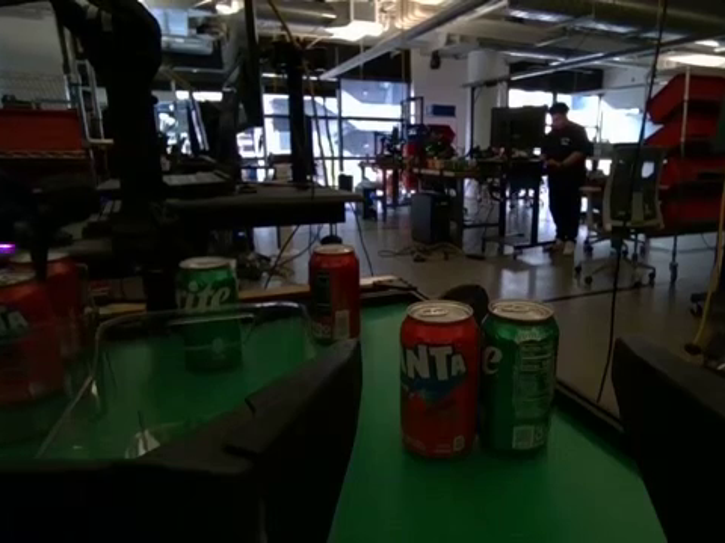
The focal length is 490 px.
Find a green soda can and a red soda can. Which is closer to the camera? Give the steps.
Green soda can: at (206, 273), depth ≈ 54.0 cm
Red soda can: at (8, 309), depth ≈ 44.2 cm
Comparison: 44.2 < 54.0
Closer: red soda can
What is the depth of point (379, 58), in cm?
530.0
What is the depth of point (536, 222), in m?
4.896
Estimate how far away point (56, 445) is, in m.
0.423
